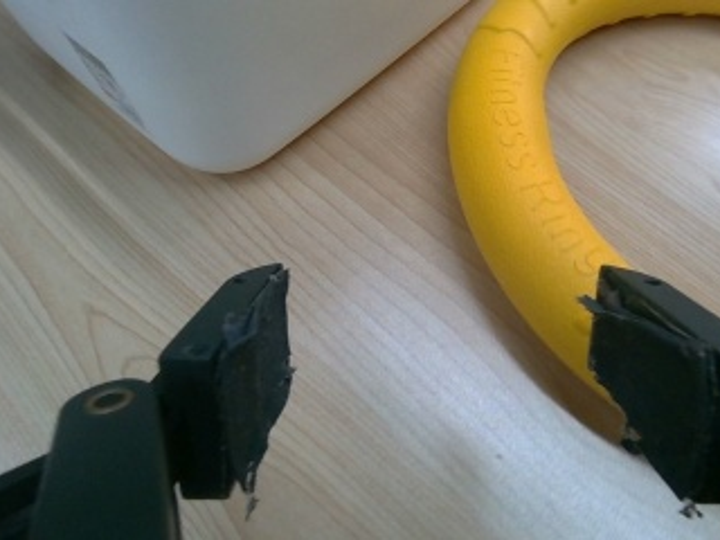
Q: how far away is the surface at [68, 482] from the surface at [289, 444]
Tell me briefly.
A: Close to 12.9 cm.
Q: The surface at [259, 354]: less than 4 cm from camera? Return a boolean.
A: False
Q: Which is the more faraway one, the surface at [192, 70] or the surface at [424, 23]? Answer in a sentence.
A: The surface at [424, 23] lies farther out.
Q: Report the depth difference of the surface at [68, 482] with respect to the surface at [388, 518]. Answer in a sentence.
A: That's about -10.9 cm.
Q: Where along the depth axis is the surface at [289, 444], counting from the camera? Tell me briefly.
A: About 17.7 cm.
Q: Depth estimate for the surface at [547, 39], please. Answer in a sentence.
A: It's 21.4 cm away.
